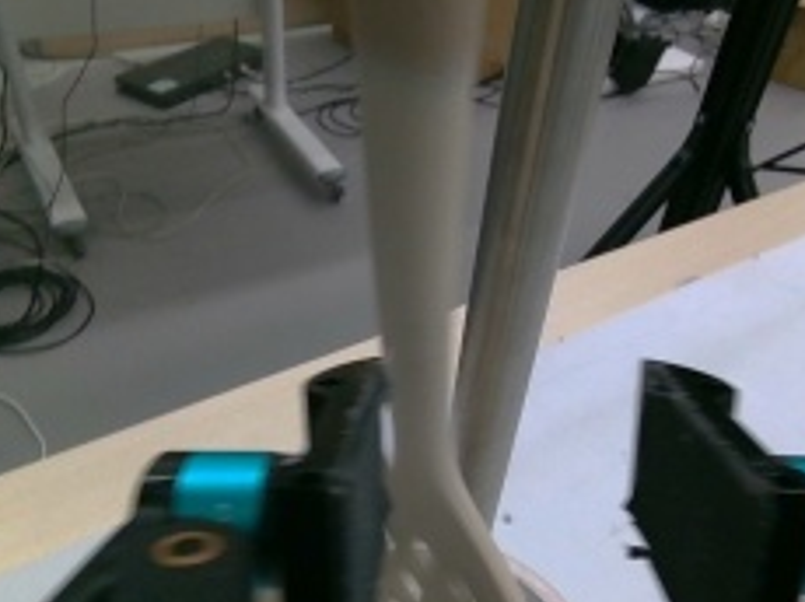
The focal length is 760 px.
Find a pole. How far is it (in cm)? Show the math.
Position in the image: (537, 232)
Edges: (482, 227), (561, 246)
Apparent size = sqrt((561 - 482)**2 + (246 - 227)**2) = 81 px
True size ~ 1.7 cm
Distance = focal length * true size / apparent size = 760 * 1.7 / 81 = 16.0 cm
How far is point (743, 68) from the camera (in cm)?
138.1
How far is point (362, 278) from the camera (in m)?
1.594
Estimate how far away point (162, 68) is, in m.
2.116
